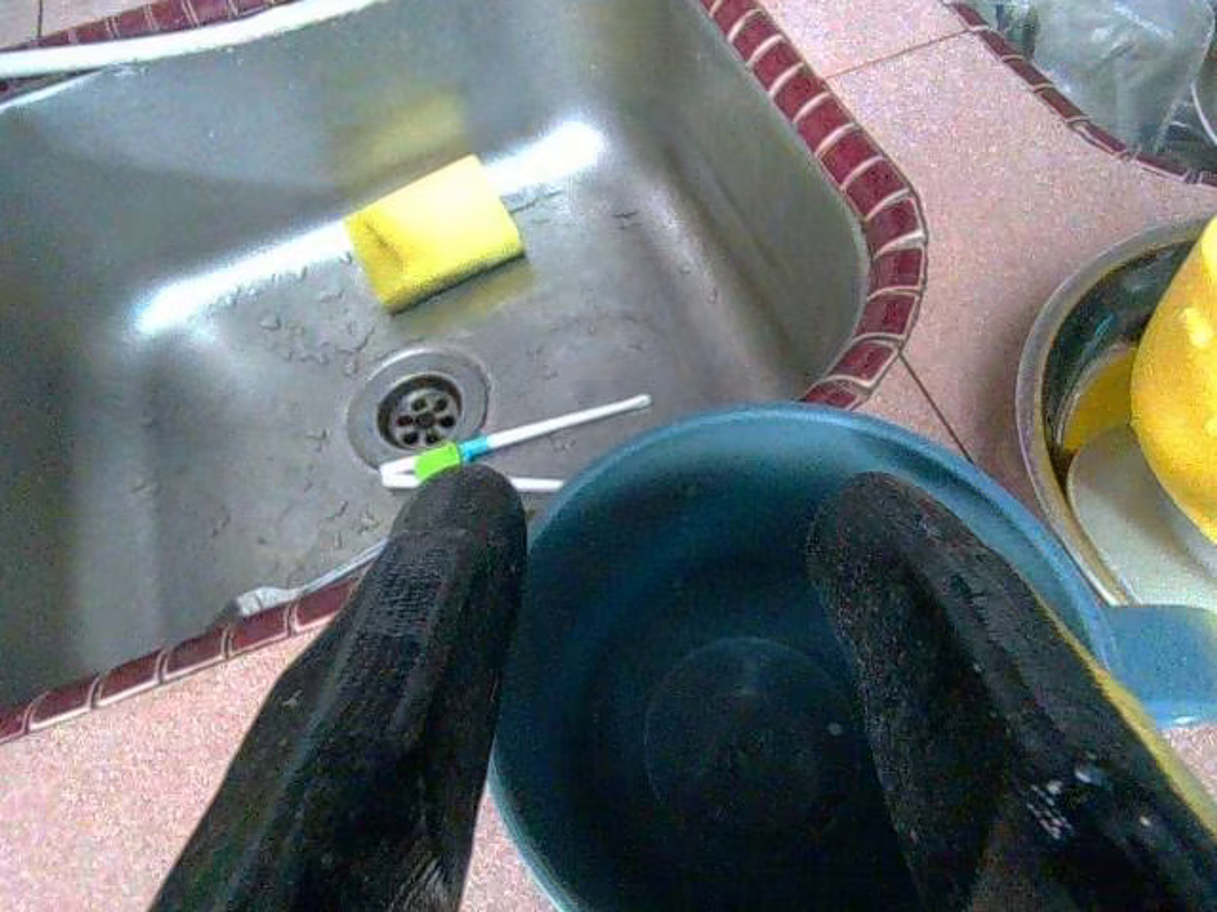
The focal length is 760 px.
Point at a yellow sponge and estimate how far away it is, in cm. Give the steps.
Position in the image: (442, 228)
Edges: (363, 266), (501, 202)
Span in pixels = √((501 − 363)² + (266 − 202)²) = 152 px
Actual span ≈ 9.2 cm
Distance = focal length × actual span / span in pixels = 760 × 9.2 / 152 = 46.0 cm
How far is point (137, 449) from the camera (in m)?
0.434
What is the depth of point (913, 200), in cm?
25.4
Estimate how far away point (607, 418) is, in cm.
41.7
